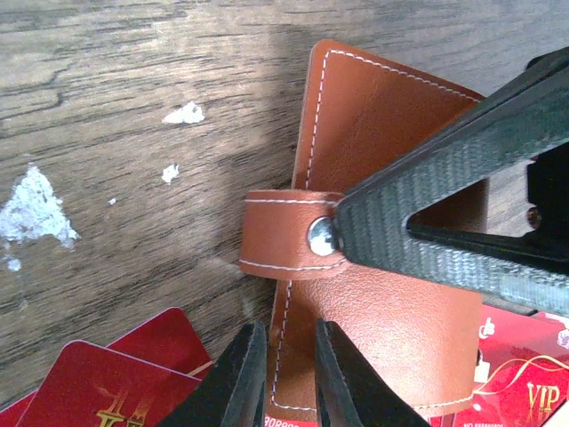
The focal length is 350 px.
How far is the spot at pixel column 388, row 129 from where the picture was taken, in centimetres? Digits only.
9.8
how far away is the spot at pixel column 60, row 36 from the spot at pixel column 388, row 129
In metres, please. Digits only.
0.084
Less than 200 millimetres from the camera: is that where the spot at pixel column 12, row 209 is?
Yes.
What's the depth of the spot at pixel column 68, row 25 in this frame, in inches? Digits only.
3.1
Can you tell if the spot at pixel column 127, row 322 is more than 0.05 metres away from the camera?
Yes.
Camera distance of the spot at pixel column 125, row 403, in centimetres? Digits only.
8.4
